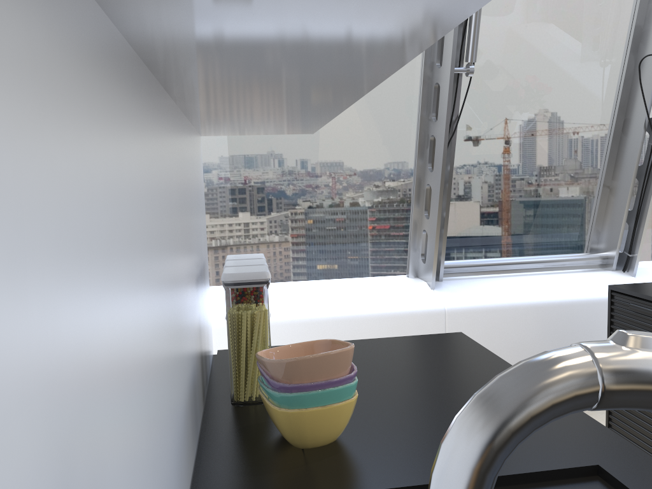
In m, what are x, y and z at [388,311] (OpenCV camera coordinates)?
(0.36, 0.38, 3.23)

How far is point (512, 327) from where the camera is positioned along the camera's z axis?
3.34 m

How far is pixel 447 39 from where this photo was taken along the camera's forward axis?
2.99 metres

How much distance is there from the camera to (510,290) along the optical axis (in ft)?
11.4

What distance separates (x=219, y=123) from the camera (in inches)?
54.3

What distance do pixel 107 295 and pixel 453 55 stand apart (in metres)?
2.82

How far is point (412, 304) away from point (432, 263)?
11.7 inches

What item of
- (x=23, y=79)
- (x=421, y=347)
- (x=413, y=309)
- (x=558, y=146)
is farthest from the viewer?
(x=558, y=146)

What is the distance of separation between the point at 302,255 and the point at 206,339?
2081 mm

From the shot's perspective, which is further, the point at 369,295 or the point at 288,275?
the point at 288,275

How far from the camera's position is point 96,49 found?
465 mm

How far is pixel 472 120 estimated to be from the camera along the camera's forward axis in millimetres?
3416

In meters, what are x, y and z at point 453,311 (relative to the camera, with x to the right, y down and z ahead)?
(0.74, 0.39, 3.27)

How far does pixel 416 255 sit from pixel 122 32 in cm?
322

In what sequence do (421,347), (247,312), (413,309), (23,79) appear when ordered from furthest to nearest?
(413,309), (421,347), (247,312), (23,79)

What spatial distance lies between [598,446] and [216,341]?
7.61 ft

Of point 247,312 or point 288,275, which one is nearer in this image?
point 247,312

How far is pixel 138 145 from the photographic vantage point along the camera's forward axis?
64 centimetres

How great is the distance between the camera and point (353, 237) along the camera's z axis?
359 centimetres

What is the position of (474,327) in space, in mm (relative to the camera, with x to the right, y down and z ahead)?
(869, 486, 3300)

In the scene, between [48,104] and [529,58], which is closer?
[48,104]

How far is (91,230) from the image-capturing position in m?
0.42

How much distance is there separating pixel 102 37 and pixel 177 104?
0.58 metres
